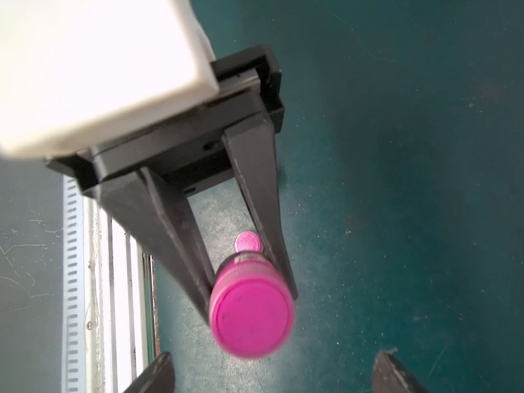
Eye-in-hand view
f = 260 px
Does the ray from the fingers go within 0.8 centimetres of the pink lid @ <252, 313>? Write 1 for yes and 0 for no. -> 0
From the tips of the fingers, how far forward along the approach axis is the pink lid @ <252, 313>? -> 0.3 inches.
